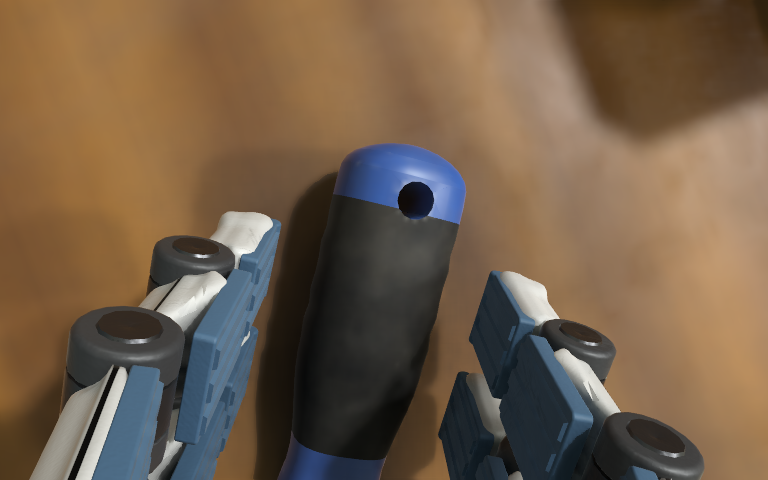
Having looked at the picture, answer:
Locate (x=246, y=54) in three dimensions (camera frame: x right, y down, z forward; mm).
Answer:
(-38, -51, 184)

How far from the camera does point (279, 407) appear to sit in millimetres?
184

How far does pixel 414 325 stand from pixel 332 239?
29mm

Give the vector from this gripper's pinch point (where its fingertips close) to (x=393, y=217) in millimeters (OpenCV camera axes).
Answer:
(7, -34, 10)

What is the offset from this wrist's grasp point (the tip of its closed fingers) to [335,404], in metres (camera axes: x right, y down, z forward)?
(-0.007, 0.010, 0.012)

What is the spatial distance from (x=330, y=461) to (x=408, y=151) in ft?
0.252

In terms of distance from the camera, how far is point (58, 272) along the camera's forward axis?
179mm

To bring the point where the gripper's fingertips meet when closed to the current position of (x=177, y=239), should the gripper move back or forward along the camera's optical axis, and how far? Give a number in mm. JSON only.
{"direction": "back", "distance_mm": 22}

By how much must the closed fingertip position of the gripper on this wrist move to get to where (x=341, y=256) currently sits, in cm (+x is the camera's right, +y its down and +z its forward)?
(-0.6, -2.5, 1.2)

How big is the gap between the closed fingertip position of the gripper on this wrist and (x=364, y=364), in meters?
0.012

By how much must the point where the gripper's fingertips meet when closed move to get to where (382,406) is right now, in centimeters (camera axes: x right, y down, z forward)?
(0.4, 1.1, 1.5)

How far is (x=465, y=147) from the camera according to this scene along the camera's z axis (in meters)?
0.190

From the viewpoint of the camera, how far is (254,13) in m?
0.185

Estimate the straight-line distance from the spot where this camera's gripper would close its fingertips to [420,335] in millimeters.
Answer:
22

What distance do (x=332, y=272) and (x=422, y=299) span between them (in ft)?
0.074

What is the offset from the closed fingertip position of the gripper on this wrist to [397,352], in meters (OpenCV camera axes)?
(0.008, -0.002, 0.013)

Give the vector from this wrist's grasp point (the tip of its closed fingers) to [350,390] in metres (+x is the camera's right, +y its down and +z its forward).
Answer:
(-0.004, 0.006, 0.012)

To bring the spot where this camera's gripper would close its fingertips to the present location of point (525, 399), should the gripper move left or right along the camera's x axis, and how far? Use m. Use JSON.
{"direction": "right", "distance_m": 0.030}

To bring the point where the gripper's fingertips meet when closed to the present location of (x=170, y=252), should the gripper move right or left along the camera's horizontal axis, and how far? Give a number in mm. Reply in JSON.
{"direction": "left", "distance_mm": 34}

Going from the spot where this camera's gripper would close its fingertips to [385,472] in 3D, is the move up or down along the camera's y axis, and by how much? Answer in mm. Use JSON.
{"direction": "down", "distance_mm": 36}
